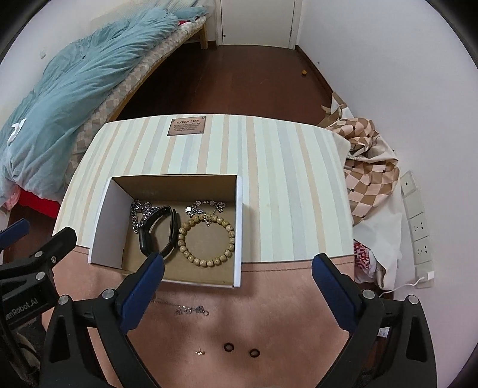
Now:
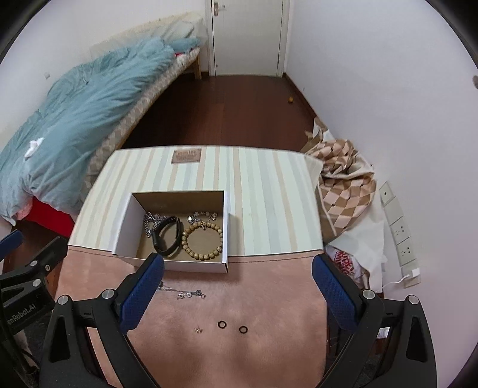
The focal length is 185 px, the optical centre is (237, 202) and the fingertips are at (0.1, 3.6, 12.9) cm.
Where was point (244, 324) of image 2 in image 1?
[255, 347]
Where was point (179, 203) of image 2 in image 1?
[176, 190]
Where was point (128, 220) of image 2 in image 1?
[108, 212]
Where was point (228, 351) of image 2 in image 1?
[236, 376]
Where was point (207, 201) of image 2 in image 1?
[212, 187]
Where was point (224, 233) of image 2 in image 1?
[238, 232]
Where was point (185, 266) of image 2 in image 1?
[183, 275]
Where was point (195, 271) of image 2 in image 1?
[196, 281]
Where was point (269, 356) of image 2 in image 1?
[282, 380]
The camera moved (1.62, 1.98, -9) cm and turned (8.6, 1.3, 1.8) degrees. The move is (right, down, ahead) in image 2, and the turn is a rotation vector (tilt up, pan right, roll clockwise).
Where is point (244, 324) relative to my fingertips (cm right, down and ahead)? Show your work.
Same point in image 1: (255, 347)
Lens distortion: too large to triangulate
Depth ≈ 24.4 cm
Right of the camera ≈ 1.0 cm
Down from the camera ≈ 19.2 cm
From the fingertips = (right, down, depth) − fingertips = (1.0, 19.2, 24.4) − (0.1, 3.6, 12.9) = (0.9, 15.6, 11.5) cm
Between the fingers? no
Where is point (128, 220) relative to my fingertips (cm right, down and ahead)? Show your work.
Same point in image 1: (108, 212)
Lens distortion: too large to triangulate
Depth ≈ 28.1 cm
Right of the camera ≈ -19.2 cm
Down from the camera ≈ 3.1 cm
From the fingertips = (right, down, depth) − fingertips = (-19.2, 3.1, 28.1) − (0.1, 3.6, 12.9) = (-19.3, -0.5, 15.2) cm
Between the fingers? no
